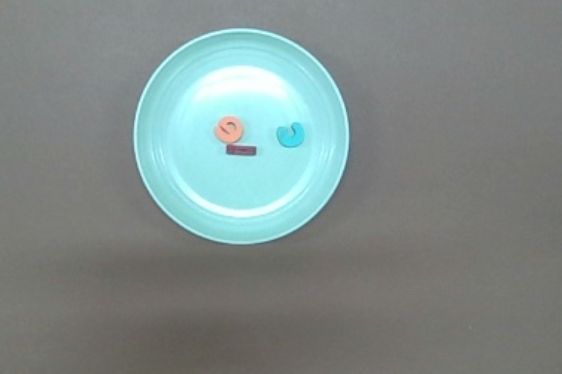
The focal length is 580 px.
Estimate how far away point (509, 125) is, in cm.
55.7
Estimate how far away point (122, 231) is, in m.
0.566
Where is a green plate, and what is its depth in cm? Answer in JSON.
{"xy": [249, 75], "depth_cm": 53.9}
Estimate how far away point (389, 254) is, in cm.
57.3
